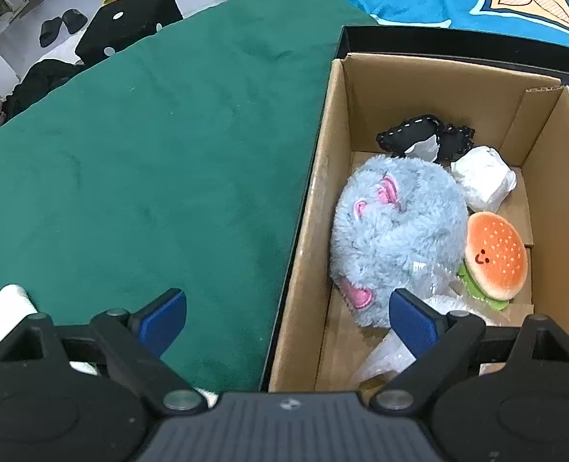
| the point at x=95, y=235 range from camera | 31.3 cm |
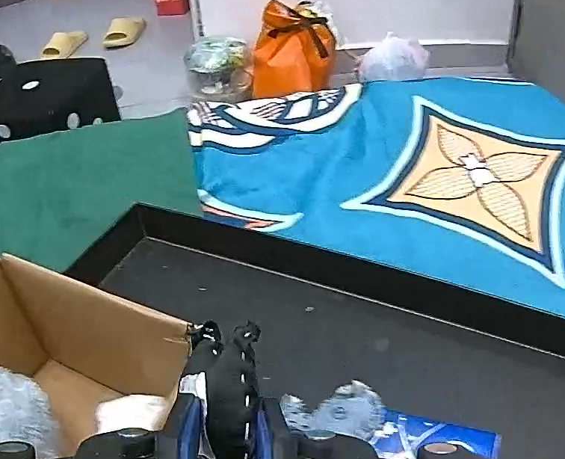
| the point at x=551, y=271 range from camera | 38.1 cm |
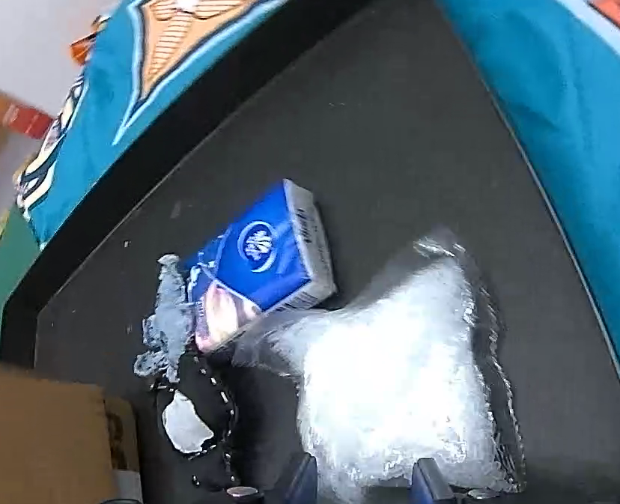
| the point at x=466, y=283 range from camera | 17.7 cm |
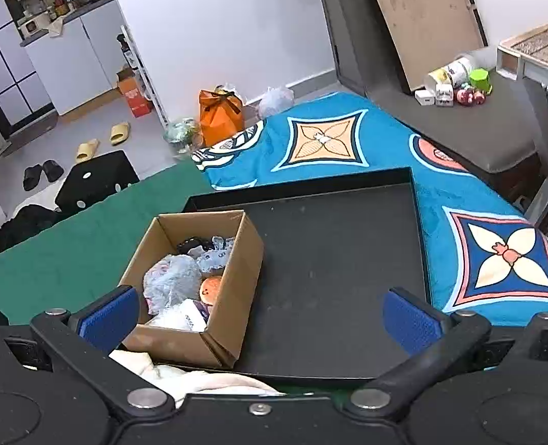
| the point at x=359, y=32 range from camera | 82.9 cm |
